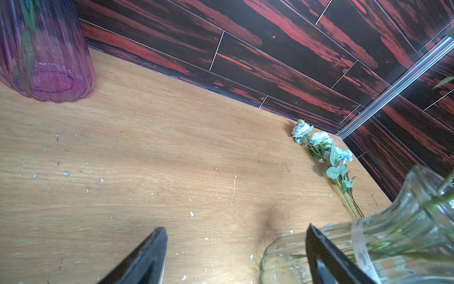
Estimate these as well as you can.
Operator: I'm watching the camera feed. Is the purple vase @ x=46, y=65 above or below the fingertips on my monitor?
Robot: In the photo, the purple vase @ x=46, y=65 is above the fingertips.
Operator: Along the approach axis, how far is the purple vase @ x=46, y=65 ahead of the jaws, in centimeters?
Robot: Roughly 18.1 cm ahead of the tips.
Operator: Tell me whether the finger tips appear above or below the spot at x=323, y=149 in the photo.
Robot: The finger tips appear below the spot at x=323, y=149 in the photo.
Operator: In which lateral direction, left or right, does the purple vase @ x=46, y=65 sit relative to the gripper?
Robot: For the purple vase @ x=46, y=65, it's left.
